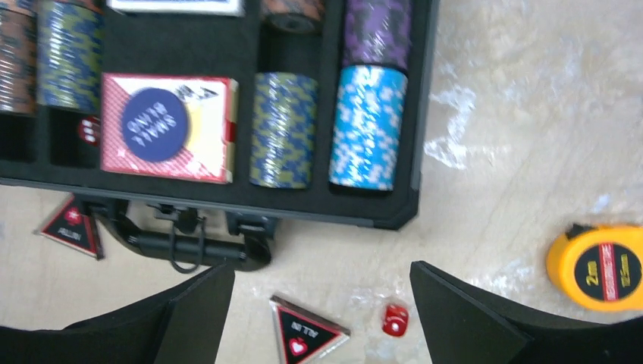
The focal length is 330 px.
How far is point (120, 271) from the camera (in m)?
0.296
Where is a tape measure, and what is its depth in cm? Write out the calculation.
Pixel: (594, 254)
Endpoints: (594, 225), (594, 309)
Size in the image = 309 − 225 = 84 px
Real size ≈ 5.6 cm
Depth = focal length × real size ÷ size in the image = 330 × 5.6 ÷ 84 = 22.0 cm
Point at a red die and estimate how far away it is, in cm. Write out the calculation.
Pixel: (396, 316)
Endpoints: (393, 336), (398, 304)
Size in the image = √((398 − 393)² + (336 − 304)²) = 32 px
Real size ≈ 2.3 cm
Depth = focal length × real size ÷ size in the image = 330 × 2.3 ÷ 32 = 23.7 cm
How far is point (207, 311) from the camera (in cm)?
11.1
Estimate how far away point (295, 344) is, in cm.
26.8
